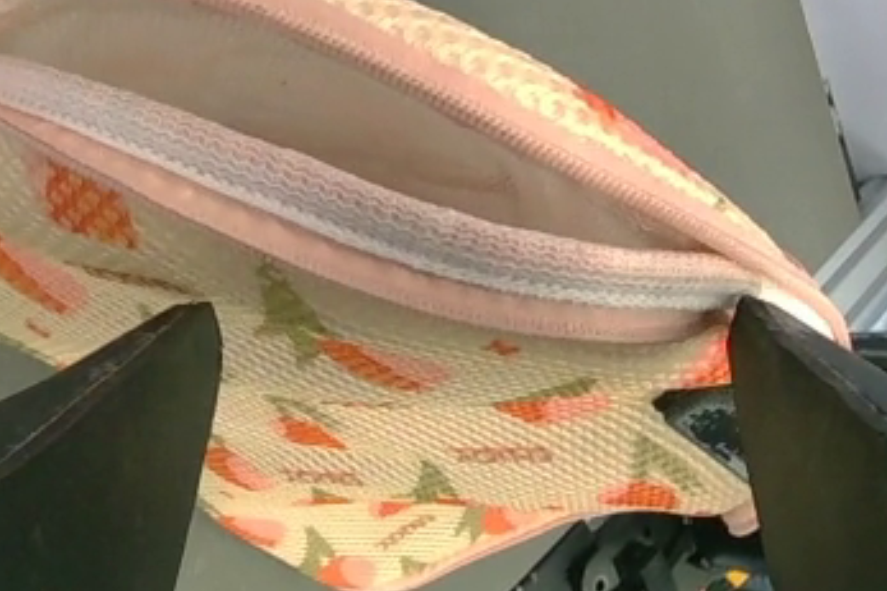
From the end effector fingertips to the bag near (458, 272) it is 2 cm.
